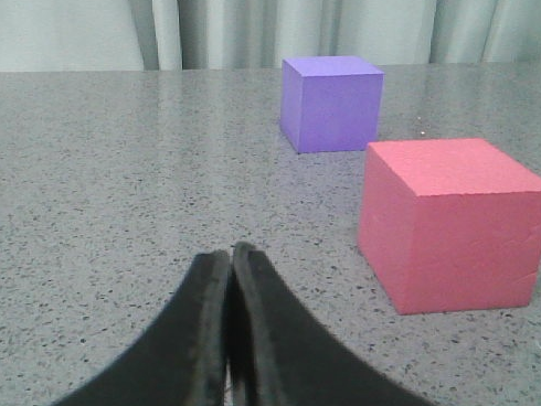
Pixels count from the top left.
- need distance the purple cube at (331, 102) to the pink-red cube at (453, 222)
(in centimetres) Number only.
= 18.5
- Teleop here, how wide is the purple cube at (331, 102) so I can set the jaws, in centimetres? Number only.
= 8.0
- In this picture, how far from the camera is the pink-red cube at (453, 222), in centimetres? Number only.
= 22.2
